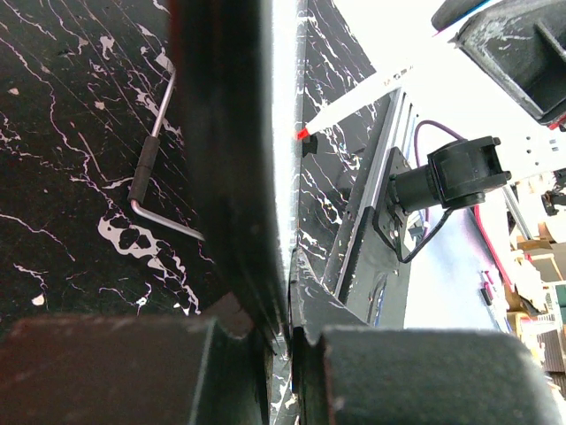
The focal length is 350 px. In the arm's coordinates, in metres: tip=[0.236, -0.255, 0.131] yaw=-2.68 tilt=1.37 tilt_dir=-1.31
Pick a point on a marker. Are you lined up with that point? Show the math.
Marker: pixel (378, 84)
Spot straight below the gripper: (151, 298)
Error right in the image ≈ 0.014 m
Error up in the image ≈ 0.076 m
Image right, in the arm's axes = (cos(yaw), sin(yaw)) = (cos(-2.68), sin(-2.68)) = (-0.895, -0.445)
Image up, in the arm's axes = (-sin(yaw), cos(yaw)) = (0.445, -0.895)
Move = error right × image right + error up × image up = 0.014 × (-0.895, -0.445) + 0.076 × (0.445, -0.895) = (0.021, -0.074) m
New position = tip + move = (0.236, -0.255) + (0.021, -0.074) = (0.257, -0.329) m
Distance to move = √(0.021² + (-0.074)²) = 0.077 m
Lined up (within 0.02 m)? 0.077 ≥ 0.02, so no
